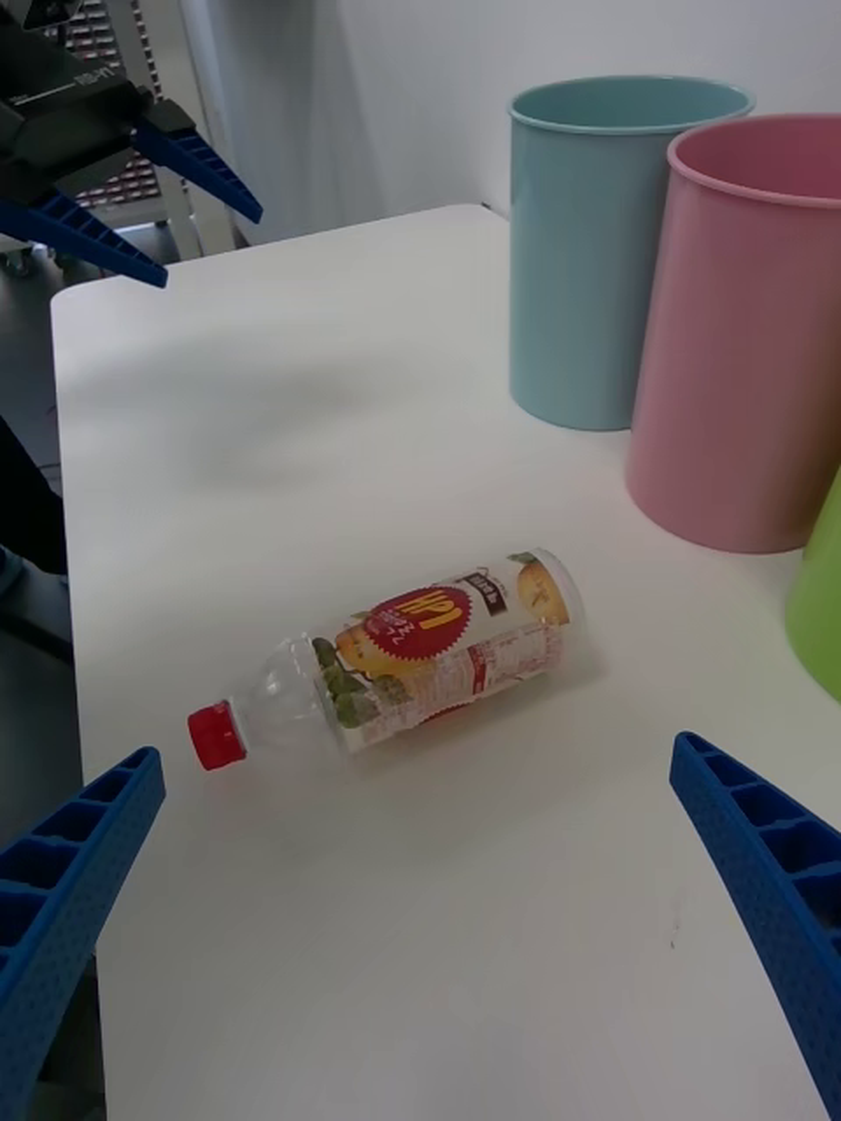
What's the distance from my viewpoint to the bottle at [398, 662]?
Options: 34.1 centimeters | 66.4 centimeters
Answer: 34.1 centimeters
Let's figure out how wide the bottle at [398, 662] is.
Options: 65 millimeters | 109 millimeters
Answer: 65 millimeters
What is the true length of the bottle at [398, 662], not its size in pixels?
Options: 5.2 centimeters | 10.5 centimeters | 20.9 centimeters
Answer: 20.9 centimeters
